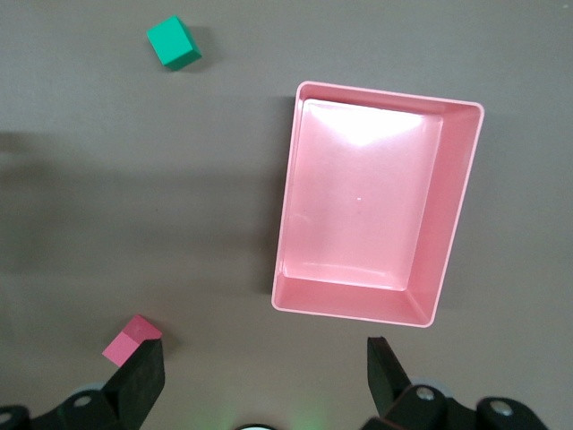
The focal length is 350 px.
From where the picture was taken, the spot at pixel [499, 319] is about 61.3 centimetres away.
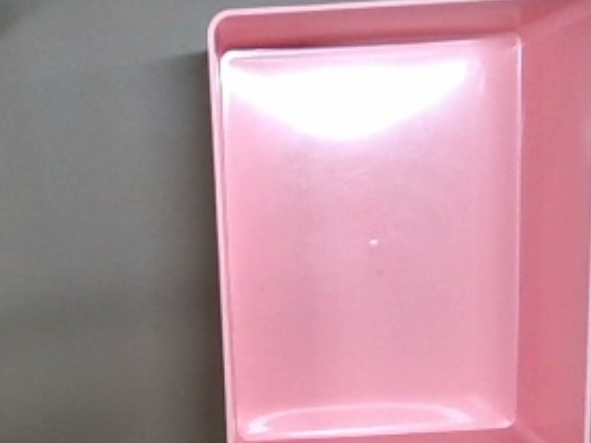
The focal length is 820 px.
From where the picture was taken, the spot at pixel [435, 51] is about 62.9 centimetres away.
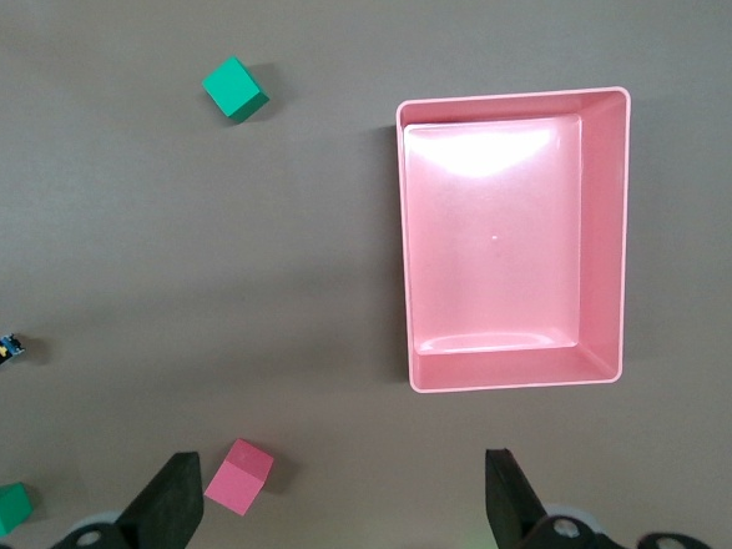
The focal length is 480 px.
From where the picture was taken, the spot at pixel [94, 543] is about 10.2 centimetres away.
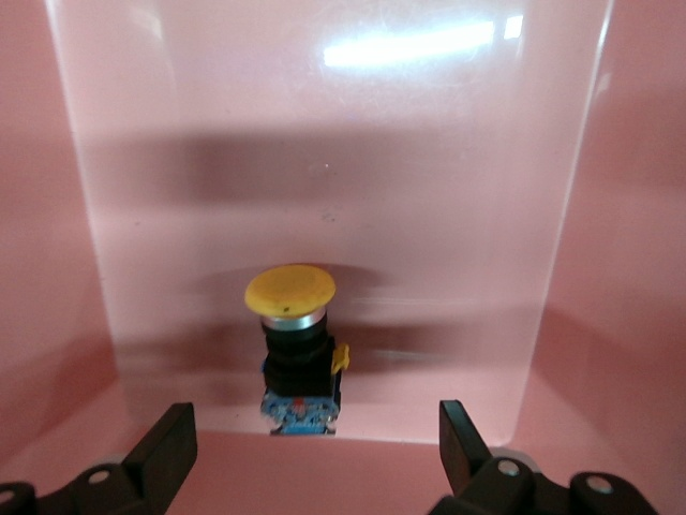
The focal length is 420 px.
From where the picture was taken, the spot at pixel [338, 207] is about 18.6 centimetres away.
